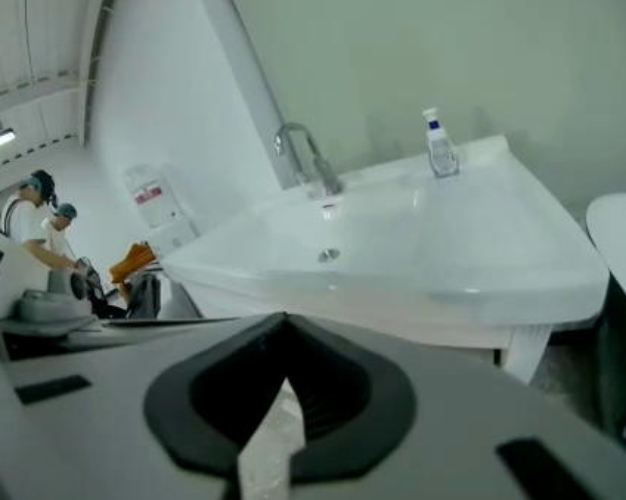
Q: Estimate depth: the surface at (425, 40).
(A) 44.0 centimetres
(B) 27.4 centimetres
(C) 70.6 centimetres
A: (A)
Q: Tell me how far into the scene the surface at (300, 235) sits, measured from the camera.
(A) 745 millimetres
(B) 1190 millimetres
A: (A)
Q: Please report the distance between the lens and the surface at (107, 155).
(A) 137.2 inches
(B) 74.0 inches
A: (B)
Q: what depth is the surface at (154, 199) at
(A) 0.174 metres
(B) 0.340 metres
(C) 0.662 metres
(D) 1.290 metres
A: (D)
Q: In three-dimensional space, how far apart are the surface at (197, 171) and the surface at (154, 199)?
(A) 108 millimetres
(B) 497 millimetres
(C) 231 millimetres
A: (B)
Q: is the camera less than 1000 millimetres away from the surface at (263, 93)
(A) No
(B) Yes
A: (B)
